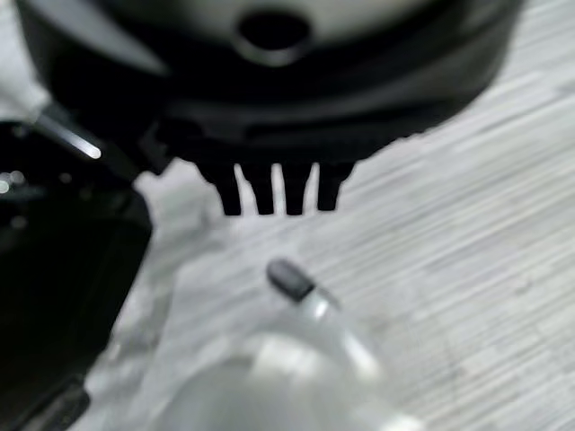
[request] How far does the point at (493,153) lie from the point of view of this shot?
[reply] I'd say 63.3 centimeters.
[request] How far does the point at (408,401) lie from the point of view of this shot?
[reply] I'd say 52.9 centimeters.
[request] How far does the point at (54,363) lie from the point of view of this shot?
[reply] I'd say 7.1 centimeters.
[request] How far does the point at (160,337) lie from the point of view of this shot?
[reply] I'd say 61.7 centimeters.
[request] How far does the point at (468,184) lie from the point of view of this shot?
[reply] I'd say 62.1 centimeters.
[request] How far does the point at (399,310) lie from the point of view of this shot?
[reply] I'd say 56.7 centimeters.
